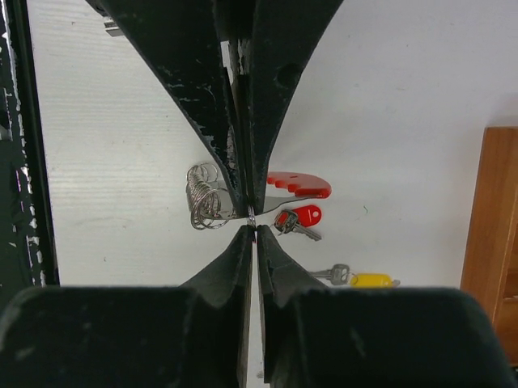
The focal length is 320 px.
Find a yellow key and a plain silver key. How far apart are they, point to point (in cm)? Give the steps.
Yellow key: at (358, 279), depth: about 34.4 cm
Plain silver key: at (337, 275), depth: about 34.1 cm
Difference in the image plane: about 2.5 cm
Depth difference = 34.4 - 34.1 = 0.3 cm
Straight-line distance = sqrt(difference in the image plane^2 + depth difference^2) = sqrt(2.5^2 + 0.3^2) = 2.5 cm
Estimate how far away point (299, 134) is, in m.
0.299
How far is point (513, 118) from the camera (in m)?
0.321
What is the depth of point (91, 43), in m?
0.260
